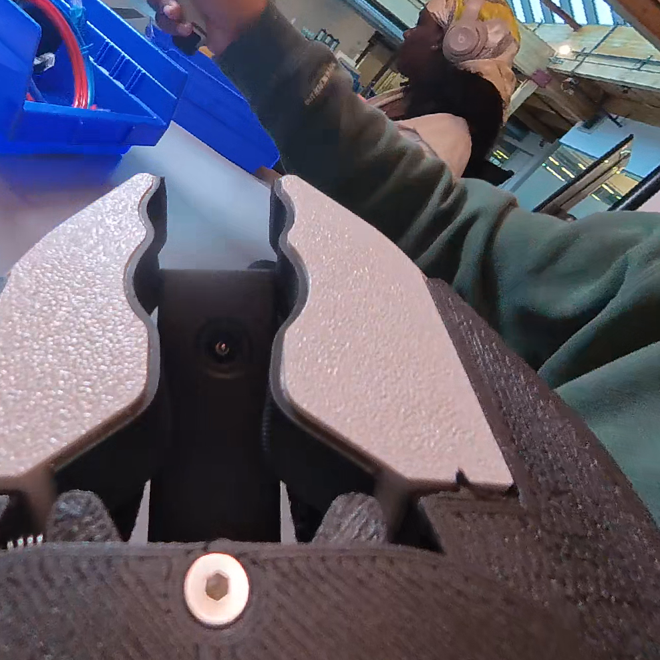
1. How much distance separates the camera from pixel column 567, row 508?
Roughly 73 mm.
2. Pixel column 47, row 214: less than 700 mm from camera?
Yes.
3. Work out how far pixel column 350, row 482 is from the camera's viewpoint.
Roughly 74 mm.
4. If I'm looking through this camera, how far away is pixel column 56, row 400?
Roughly 69 mm.
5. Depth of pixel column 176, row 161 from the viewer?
Roughly 580 mm.
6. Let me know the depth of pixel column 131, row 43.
Roughly 456 mm.
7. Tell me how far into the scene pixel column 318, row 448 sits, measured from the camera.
Roughly 74 mm.
